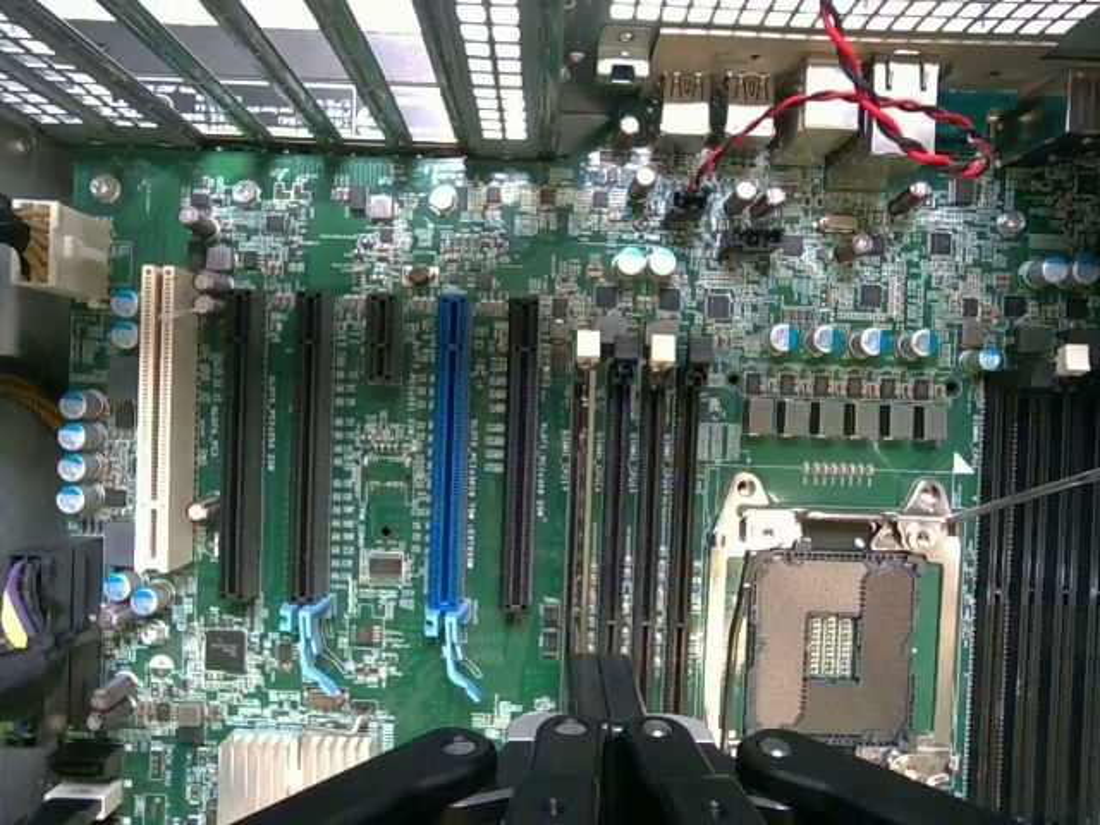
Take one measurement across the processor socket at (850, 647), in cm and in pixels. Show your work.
Real span ≈ 4.9 cm
Endpoints: (751, 640), (910, 652)
Span in pixels = √((910 - 751)² + (652 - 640)²) = 159 px
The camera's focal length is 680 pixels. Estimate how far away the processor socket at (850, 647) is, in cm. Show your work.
Depth = focal length · real span / span in pixels = 680 · 4.9 / 159 = 21.0 cm
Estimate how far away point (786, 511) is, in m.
0.203
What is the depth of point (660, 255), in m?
0.196
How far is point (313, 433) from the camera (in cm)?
19.8
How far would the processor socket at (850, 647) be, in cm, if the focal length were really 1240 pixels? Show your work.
Depth = focal length · real span / span in pixels = 1240 · 4.9 / 159 = 38.2 cm
